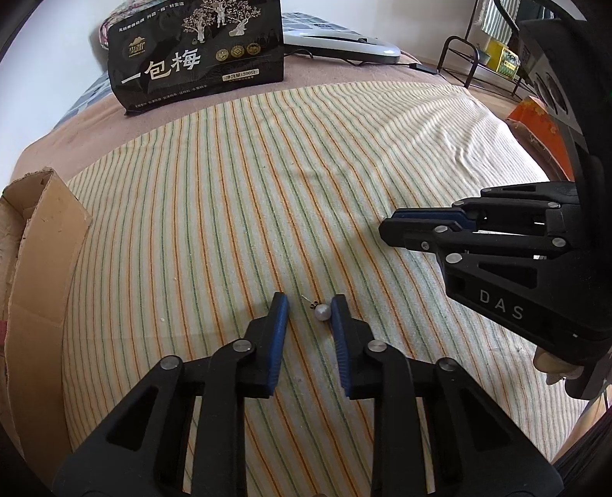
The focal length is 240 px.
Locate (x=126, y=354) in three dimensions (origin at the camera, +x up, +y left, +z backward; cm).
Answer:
(-6.3, 10.5, -10.0)

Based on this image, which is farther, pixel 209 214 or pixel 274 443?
pixel 209 214

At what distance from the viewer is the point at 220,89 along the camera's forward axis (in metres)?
0.240

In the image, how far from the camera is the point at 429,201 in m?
0.161

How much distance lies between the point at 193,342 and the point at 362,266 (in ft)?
0.338

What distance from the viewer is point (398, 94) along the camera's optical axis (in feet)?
0.808

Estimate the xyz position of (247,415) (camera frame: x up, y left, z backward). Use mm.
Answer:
(-83, 29, -94)

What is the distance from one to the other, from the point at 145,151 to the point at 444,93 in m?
0.425

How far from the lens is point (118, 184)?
160 mm

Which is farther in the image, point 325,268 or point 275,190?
point 275,190

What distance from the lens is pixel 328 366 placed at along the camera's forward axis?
109 millimetres

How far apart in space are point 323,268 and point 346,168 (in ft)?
0.266

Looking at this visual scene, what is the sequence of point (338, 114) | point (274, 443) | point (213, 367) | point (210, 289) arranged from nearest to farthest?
1. point (213, 367)
2. point (274, 443)
3. point (210, 289)
4. point (338, 114)

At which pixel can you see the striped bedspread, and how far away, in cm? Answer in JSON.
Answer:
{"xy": [306, 182], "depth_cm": 16.3}

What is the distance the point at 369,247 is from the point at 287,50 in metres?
0.389

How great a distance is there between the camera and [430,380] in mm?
58

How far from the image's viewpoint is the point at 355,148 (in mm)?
182

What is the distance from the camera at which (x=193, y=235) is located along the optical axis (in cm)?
13.9
